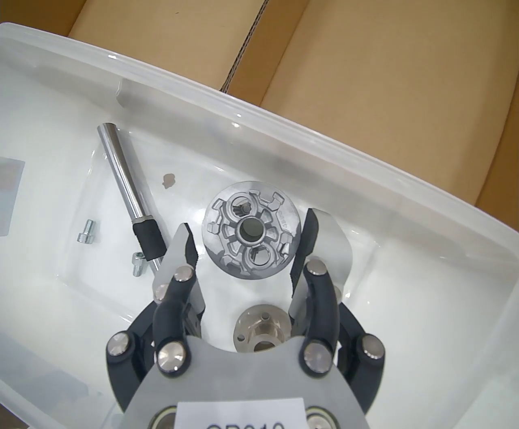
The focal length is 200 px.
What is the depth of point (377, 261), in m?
0.166
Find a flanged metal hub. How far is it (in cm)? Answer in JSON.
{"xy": [263, 324], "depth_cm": 16.7}
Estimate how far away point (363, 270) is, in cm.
16.6
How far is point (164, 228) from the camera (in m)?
0.183
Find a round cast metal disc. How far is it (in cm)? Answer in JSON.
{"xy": [227, 253], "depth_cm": 10.8}
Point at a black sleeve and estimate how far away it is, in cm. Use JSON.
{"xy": [149, 239], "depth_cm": 16.4}
